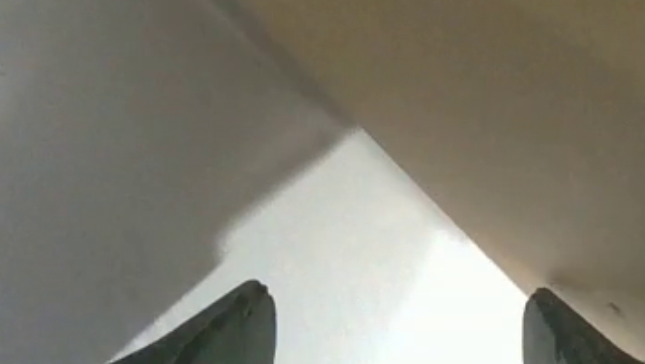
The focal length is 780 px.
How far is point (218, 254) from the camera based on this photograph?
15.4 centimetres

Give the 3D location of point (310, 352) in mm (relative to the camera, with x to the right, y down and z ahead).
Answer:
(-2, 39, 178)

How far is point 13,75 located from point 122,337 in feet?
0.16

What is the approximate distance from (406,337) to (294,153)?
0.219ft

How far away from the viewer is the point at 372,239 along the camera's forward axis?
0.18m

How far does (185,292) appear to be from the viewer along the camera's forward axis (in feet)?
0.50

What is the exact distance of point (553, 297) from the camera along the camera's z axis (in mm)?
128

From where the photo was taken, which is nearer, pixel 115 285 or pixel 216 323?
pixel 216 323

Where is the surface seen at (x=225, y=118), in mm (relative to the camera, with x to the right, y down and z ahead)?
(-17, -12, 148)

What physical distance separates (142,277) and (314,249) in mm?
41

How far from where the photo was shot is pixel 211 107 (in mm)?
145

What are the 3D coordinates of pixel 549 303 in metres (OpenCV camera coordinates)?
(0.038, 0.020, 0.125)

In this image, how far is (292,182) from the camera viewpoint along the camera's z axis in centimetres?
16.3

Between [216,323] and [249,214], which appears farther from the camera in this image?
[249,214]

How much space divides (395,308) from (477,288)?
35 mm

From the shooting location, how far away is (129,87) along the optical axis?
0.14 metres

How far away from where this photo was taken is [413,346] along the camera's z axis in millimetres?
204

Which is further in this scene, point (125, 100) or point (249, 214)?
point (249, 214)

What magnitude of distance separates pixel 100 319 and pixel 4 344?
0.02 m

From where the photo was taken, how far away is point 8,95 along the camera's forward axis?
0.12m

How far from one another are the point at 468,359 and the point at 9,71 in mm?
151
